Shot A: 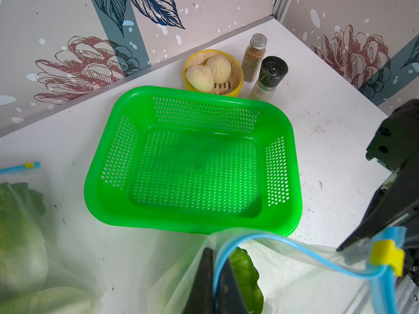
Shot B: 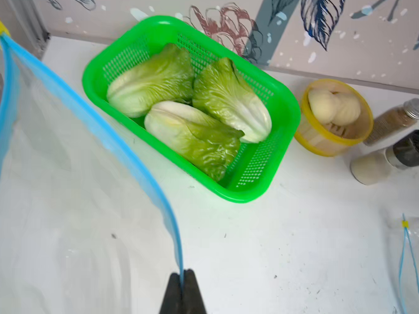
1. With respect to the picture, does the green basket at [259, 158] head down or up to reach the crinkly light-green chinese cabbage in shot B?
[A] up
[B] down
[A] up
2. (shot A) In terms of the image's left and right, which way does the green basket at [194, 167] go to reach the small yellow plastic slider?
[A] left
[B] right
[B] right
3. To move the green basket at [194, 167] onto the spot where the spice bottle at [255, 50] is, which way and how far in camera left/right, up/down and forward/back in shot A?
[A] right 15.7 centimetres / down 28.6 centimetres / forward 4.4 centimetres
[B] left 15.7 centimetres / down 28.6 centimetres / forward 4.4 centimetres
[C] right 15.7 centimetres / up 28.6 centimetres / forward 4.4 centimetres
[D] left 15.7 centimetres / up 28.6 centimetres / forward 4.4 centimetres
[C] right 15.7 centimetres / up 28.6 centimetres / forward 4.4 centimetres
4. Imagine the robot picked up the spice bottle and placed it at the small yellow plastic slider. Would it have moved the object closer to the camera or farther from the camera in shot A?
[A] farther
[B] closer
[B] closer
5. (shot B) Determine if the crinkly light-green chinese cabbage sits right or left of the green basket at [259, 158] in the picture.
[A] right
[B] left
[B] left
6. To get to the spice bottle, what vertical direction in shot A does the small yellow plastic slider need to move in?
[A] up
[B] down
[A] up
